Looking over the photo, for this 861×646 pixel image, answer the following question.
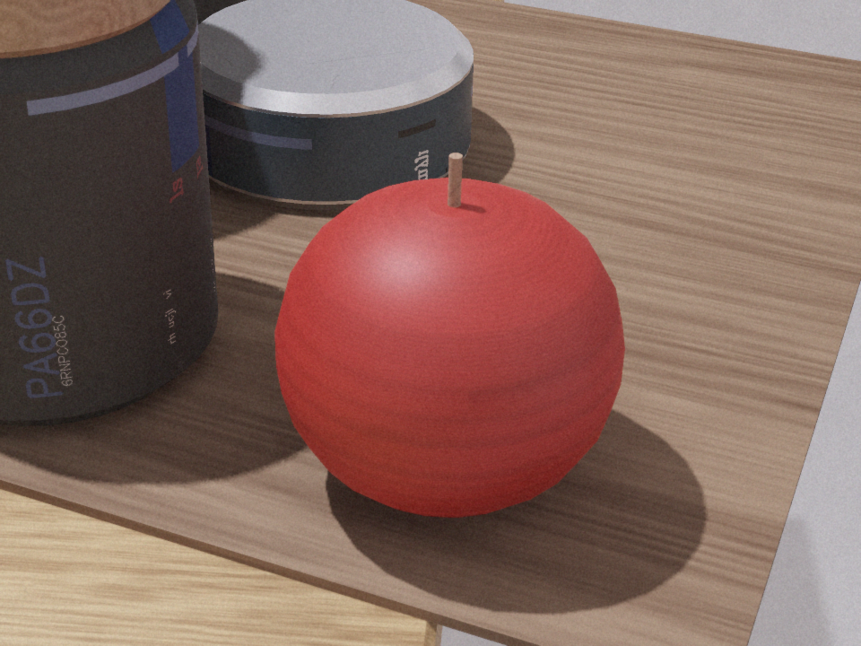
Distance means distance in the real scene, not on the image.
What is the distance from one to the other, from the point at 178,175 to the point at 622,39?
0.251m

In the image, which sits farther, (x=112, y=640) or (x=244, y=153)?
(x=244, y=153)

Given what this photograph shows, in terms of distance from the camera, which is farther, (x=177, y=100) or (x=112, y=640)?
(x=177, y=100)

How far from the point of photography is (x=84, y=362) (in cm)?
30.6

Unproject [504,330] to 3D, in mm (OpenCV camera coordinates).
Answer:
(13, 1, 258)

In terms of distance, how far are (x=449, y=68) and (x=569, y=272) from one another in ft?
0.486

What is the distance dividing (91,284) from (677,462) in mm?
129

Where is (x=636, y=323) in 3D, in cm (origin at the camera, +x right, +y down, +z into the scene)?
(5.1, 0.0, 35.8)

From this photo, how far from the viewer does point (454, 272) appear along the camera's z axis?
10.25 inches

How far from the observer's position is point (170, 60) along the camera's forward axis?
290 millimetres

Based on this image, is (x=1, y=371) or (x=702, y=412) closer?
(x=1, y=371)

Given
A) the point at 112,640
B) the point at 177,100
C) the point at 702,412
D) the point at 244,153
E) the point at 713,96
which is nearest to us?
the point at 112,640

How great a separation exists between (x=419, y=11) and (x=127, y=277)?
168mm

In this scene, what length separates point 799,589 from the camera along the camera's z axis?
1.408 metres

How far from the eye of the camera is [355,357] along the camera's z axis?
26.1 cm

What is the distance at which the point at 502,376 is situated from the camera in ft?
0.846

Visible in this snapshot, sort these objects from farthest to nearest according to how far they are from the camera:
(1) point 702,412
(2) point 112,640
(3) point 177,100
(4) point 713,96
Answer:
(4) point 713,96 > (1) point 702,412 > (3) point 177,100 > (2) point 112,640

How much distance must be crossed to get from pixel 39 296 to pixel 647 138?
0.216 m

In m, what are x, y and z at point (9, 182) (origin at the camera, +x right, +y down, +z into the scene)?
(-0.081, -0.027, 0.280)

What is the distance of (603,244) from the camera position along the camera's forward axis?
0.390 metres

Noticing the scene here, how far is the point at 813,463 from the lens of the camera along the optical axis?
1.572 metres

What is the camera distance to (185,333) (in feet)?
1.059

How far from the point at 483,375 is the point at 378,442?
24 mm
